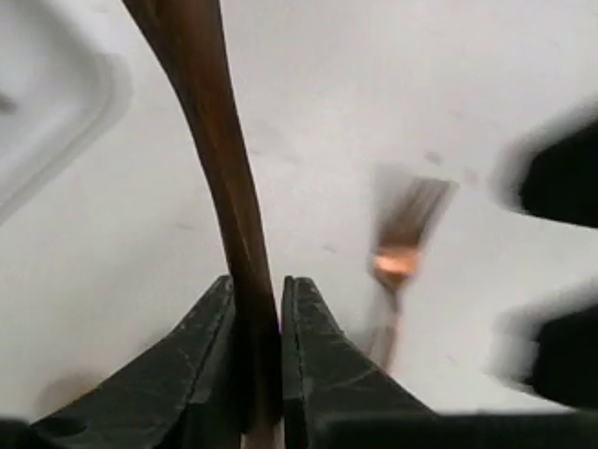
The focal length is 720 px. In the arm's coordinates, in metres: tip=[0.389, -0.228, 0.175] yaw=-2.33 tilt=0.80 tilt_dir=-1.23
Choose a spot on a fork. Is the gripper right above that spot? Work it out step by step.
Fork: at (403, 230)
Going straight down, the gripper lands at: (110, 186)
Offset right in the image: about 0.143 m
Offset up in the image: about -0.033 m
Image right, in the arm's axes = (cos(yaw), sin(yaw)) = (cos(-2.33), sin(-2.33)) = (-0.688, -0.725)
Image up, in the arm's axes = (-sin(yaw), cos(yaw)) = (0.725, -0.688)
Move = offset right * image right + offset up * image up = 0.143 * (-0.688, -0.725) + (-0.033) * (0.725, -0.688) = (-0.122, -0.081) m
New position = tip + move = (0.389, -0.228) + (-0.122, -0.081) = (0.267, -0.309) m
Distance to move = sqrt((-0.122)^2 + (-0.081)^2) = 0.146 m
Lined up (within 0.02 m)? 0.146 >= 0.02, so no
